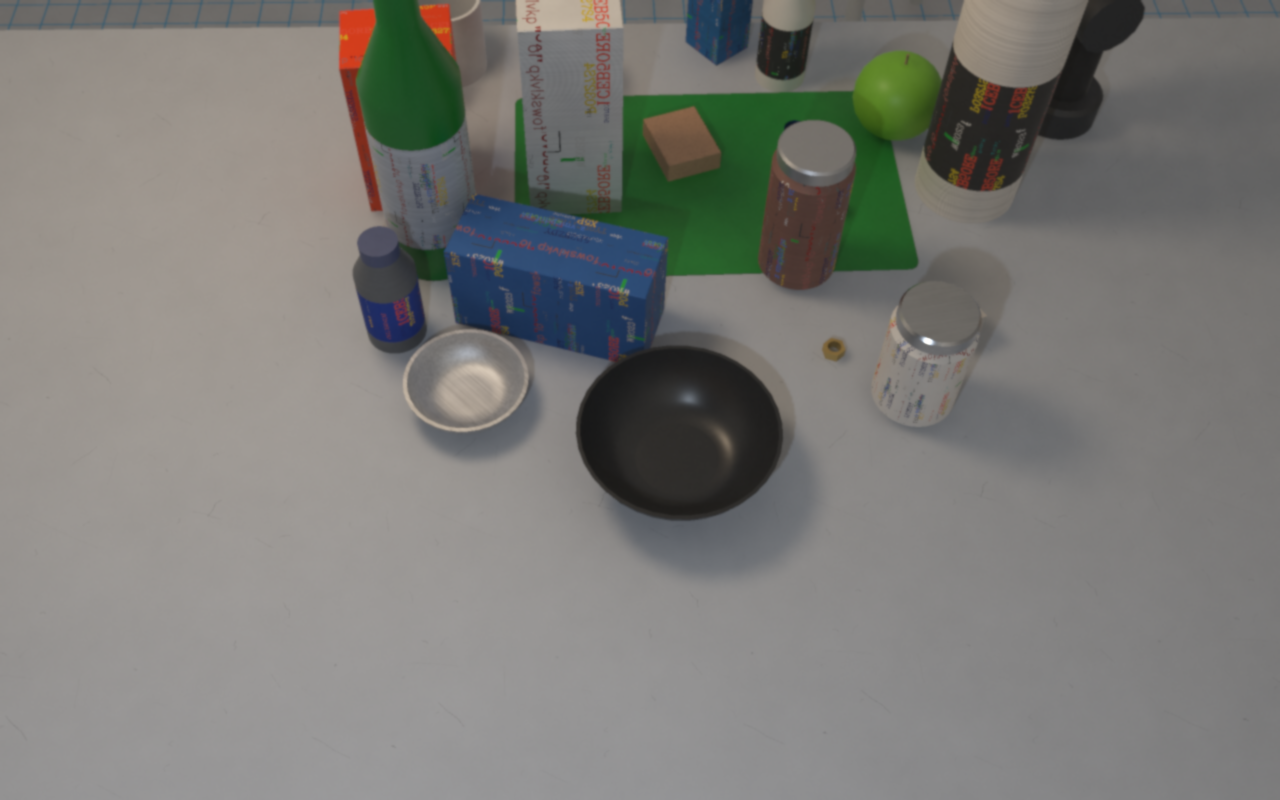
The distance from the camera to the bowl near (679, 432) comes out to 981mm.
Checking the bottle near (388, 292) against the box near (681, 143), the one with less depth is the bottle.
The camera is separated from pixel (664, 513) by 924mm.
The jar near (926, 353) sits 918mm from the camera.
